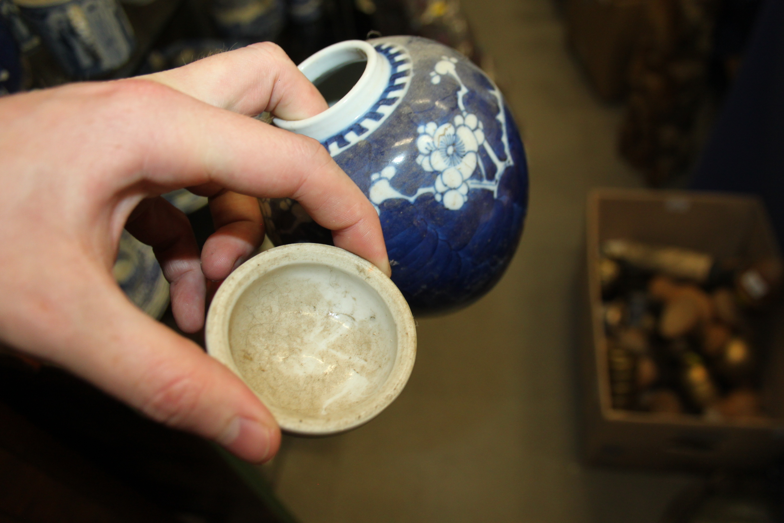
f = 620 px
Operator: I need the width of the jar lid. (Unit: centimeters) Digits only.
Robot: 5.9
